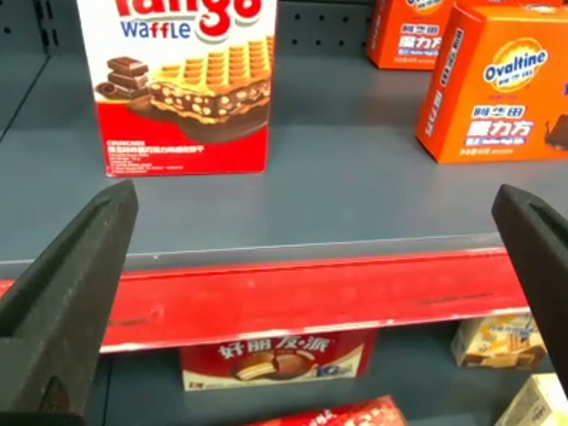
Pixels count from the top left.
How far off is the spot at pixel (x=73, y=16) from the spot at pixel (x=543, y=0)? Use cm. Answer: 49.2 cm
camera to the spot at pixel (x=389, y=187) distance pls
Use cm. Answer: 31.0 cm
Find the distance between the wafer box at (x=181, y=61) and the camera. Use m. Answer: 0.270 m
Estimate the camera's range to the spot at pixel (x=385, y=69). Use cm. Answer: 50.0 cm
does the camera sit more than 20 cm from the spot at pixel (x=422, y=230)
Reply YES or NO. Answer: YES
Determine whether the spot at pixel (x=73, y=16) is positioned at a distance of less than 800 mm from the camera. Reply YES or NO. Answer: YES
